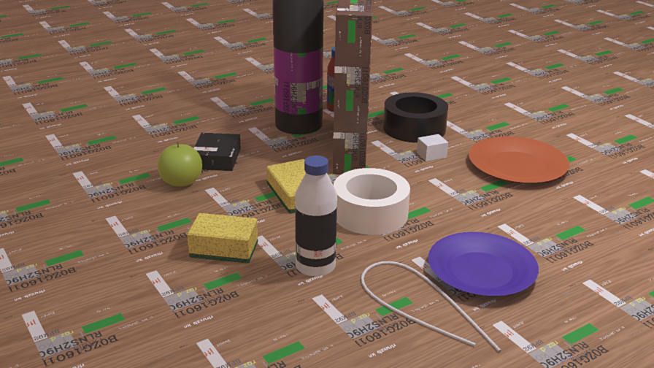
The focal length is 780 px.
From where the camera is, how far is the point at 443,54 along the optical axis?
5.843 ft

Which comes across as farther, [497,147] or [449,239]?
[497,147]

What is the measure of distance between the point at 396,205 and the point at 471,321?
226 millimetres

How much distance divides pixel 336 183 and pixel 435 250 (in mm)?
187

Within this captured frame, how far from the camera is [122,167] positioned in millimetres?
1297

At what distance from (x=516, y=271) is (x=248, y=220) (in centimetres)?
37.2

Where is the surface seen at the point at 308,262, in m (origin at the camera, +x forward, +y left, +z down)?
(1.034, 0.025, 0.104)

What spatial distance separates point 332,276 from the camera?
1043 millimetres

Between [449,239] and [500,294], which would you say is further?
[449,239]

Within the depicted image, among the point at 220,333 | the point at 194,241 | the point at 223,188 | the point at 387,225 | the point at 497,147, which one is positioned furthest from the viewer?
the point at 497,147

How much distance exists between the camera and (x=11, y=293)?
1.003 m

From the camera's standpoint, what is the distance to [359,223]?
112.6 cm

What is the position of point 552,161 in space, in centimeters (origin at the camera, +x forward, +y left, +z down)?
(131.6, -38.2, -3.9)

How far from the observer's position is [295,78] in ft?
4.458

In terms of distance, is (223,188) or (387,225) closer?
(387,225)

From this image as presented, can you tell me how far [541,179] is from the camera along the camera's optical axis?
49.20 inches

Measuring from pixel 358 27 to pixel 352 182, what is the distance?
0.760 ft

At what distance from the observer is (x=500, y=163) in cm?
131.9

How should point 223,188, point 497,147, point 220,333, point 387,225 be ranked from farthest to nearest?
1. point 497,147
2. point 223,188
3. point 387,225
4. point 220,333

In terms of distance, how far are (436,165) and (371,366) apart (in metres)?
0.505

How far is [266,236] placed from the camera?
1.125 meters

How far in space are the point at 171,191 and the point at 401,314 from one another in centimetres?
45.2

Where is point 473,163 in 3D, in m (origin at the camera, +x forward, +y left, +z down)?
(1.294, -0.243, -0.035)
